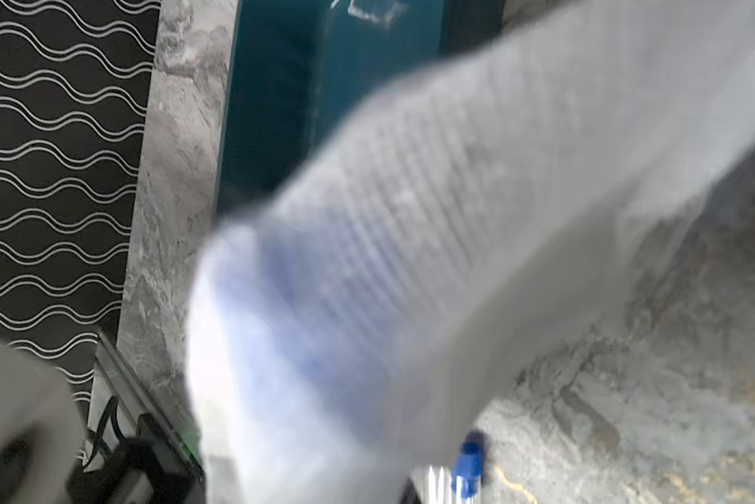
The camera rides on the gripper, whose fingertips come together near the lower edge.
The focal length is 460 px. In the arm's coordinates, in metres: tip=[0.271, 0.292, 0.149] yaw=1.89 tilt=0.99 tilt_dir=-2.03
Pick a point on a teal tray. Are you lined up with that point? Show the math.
Teal tray: at (342, 21)
Where the gripper would land if lowered straight down: (591, 385)
Error right in the image ≈ -0.139 m
Error up in the image ≈ 0.204 m
Image right, in the arm's axes = (cos(yaw), sin(yaw)) = (cos(1.89), sin(1.89)) = (-0.314, 0.949)
Image up, in the arm's axes = (-sin(yaw), cos(yaw)) = (-0.949, -0.314)
Move = error right × image right + error up × image up = -0.139 × (-0.314, 0.949) + 0.204 × (-0.949, -0.314) = (-0.150, -0.196) m
New position = tip + move = (0.271, 0.292) + (-0.150, -0.196) = (0.121, 0.096) m
Distance to move = √((-0.150)² + (-0.196)²) = 0.247 m
Lined up (within 0.02 m)? 0.247 ≥ 0.02, so no
